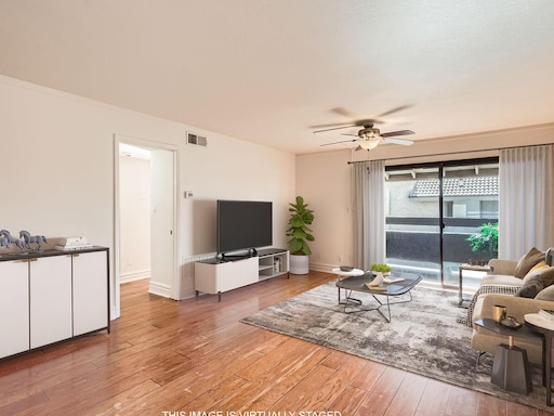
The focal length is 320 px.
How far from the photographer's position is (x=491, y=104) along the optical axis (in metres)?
3.94

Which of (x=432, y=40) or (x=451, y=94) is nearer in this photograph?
(x=432, y=40)

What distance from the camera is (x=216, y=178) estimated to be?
5.23m

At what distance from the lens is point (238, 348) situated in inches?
122

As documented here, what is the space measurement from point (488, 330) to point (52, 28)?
158 inches

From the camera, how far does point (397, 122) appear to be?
15.3ft

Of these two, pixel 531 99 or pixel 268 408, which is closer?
pixel 268 408

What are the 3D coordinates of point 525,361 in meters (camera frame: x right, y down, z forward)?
(1.78, 1.11, 2.48)

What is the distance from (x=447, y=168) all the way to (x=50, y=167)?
6004mm

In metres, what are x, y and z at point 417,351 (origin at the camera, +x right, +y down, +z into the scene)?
(1.30, 1.35, 3.14)

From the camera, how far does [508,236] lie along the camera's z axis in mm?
5188

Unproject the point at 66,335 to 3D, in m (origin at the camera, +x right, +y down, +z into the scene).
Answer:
(-2.08, 1.25, 2.98)

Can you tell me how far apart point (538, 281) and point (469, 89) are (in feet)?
6.32

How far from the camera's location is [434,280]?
5946 mm

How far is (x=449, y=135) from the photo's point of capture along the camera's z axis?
562 centimetres

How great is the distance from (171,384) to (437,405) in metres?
1.92

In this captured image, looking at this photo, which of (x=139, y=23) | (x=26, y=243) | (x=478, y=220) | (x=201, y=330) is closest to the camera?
(x=139, y=23)

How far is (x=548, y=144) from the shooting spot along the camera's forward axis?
4950 mm

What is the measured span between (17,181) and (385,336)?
4.04m

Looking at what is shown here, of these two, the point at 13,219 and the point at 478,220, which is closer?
the point at 13,219

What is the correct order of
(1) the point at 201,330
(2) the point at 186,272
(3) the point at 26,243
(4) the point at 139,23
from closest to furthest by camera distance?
(4) the point at 139,23
(3) the point at 26,243
(1) the point at 201,330
(2) the point at 186,272

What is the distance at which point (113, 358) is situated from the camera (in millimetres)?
2791

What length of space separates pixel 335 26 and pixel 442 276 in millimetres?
5098
